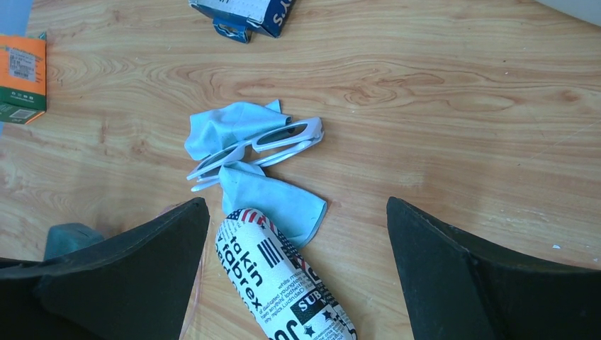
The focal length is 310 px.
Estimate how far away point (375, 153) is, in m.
0.260
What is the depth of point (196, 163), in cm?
35.0
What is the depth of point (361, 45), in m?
0.278
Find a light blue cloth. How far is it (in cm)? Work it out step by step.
Pixel: (288, 205)
Opposite edges: (220, 179), (318, 226)
Apparent span = sqrt((318 - 220)**2 + (226 - 179)**2) = 109 px
Actual span ~ 10.2 cm
Depth = focal length * actual span / apparent span = 310 * 10.2 / 109 = 29.0 cm
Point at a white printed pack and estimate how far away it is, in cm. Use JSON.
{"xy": [295, 308], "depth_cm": 23.3}
